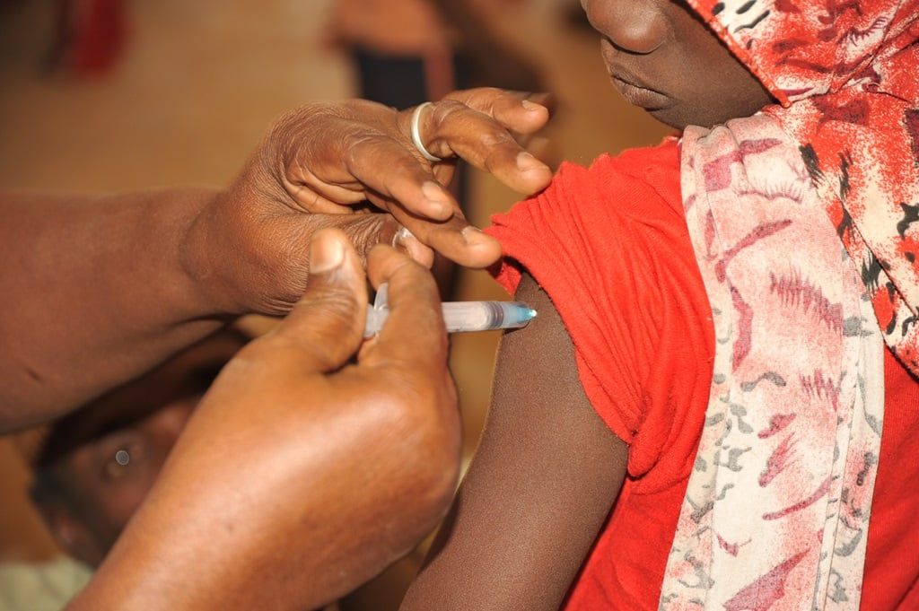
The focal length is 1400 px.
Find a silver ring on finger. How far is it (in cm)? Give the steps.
Position in the image: (418, 135)
Opposite edges: (415, 108), (427, 160)
Apparent size = √((427 − 415)² + (160 − 108)²) = 53 px
Physical size ≈ 2.4 cm
Depth = focal length × physical size ÷ apparent size = 1400 × 2.4 ÷ 53 = 63.4 cm
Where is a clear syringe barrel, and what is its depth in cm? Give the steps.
Position in the image: (467, 316)
Opposite edges: (368, 321), (535, 312)
Apparent size = √((535 − 368)² + (321 − 312)²) = 167 px
Physical size ≈ 6.7 cm
Depth = focal length × physical size ÷ apparent size = 1400 × 6.7 ÷ 167 = 56.2 cm
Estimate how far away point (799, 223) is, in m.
0.564
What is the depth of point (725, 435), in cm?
57.0
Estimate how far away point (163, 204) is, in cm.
74.1
